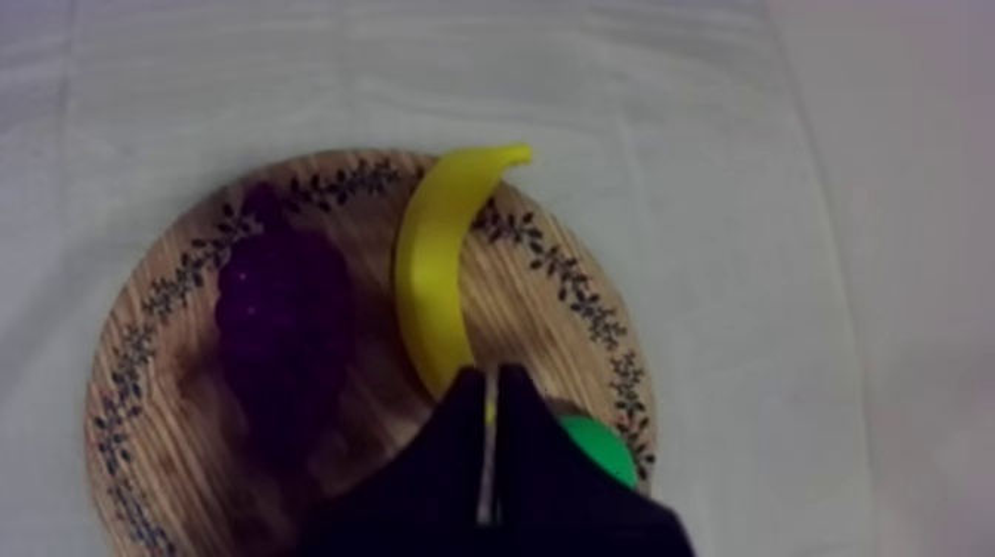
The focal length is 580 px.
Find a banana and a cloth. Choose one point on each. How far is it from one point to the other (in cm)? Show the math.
Banana: pixel (461, 181), depth ≈ 27.5 cm
Cloth: pixel (168, 94), depth ≈ 25.5 cm
Difference in the image plane ≈ 16.7 cm
Depth difference = 27.5 - 25.5 = 2.0 cm
Straight-line distance = √(difference in the image plane² + depth difference²) = √(16.7² + 2.0²) = 16.8 cm
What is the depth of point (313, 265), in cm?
23.5
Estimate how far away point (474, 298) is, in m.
0.299
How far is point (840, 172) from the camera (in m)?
0.421
